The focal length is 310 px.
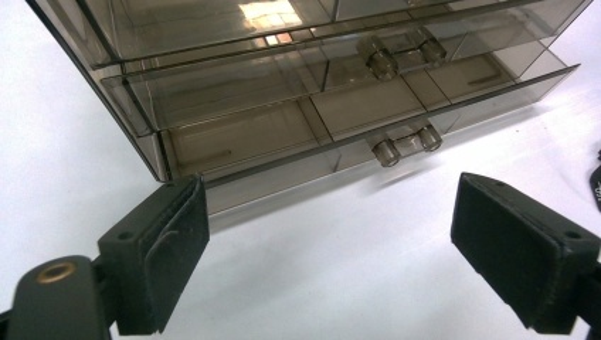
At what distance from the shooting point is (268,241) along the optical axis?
0.466 feet

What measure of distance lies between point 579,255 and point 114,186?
0.169m

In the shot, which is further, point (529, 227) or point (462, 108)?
point (462, 108)

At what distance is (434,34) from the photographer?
0.134 meters

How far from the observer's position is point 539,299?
0.212 ft

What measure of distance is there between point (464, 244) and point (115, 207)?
14.4 centimetres

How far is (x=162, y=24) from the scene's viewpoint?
87 millimetres

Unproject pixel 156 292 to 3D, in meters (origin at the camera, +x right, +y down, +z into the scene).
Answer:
(-0.031, 0.026, 0.066)

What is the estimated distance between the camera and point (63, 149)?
0.502 ft

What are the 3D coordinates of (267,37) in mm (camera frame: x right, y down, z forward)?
(-11, -45, 104)

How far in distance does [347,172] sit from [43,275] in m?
0.130

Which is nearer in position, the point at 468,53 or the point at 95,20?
the point at 95,20

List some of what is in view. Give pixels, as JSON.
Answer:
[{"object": "clear handle", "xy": [407, 143]}]

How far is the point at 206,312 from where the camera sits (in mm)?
126

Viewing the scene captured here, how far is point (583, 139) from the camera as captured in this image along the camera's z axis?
0.191 metres

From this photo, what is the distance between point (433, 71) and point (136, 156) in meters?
0.186

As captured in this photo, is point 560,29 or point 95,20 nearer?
point 95,20

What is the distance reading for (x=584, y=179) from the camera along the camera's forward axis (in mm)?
176
